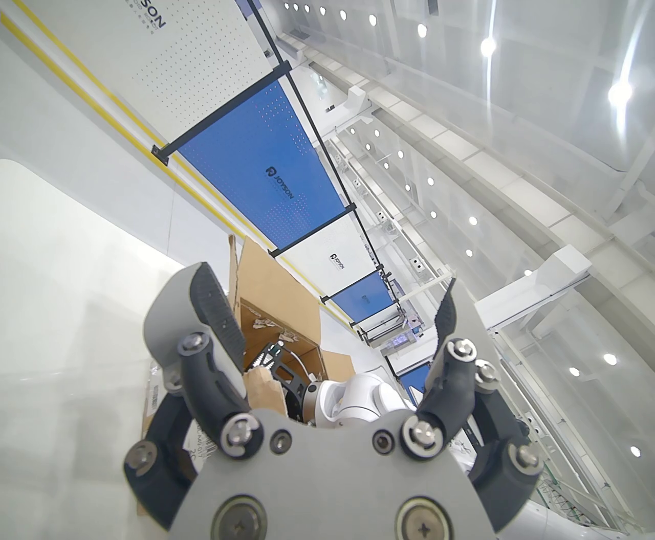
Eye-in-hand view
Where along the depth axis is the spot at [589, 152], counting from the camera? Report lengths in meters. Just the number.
3.623
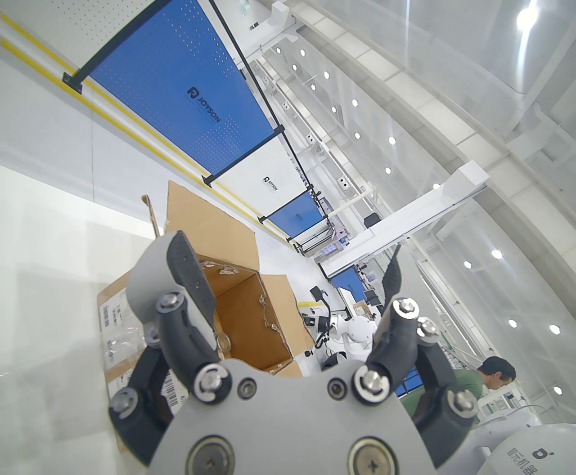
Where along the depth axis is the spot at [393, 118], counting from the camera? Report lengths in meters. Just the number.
5.654
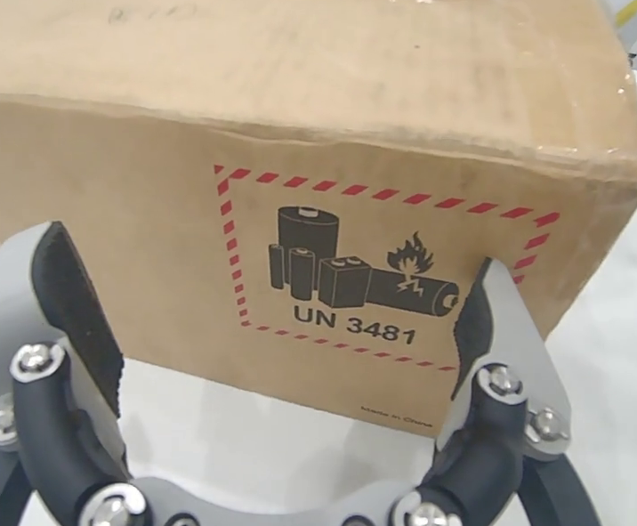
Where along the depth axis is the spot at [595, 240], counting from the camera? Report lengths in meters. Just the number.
0.112
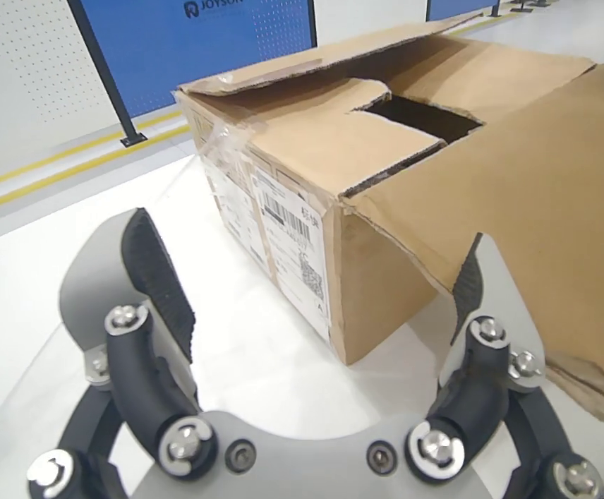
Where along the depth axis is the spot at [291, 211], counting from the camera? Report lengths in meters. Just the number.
0.197
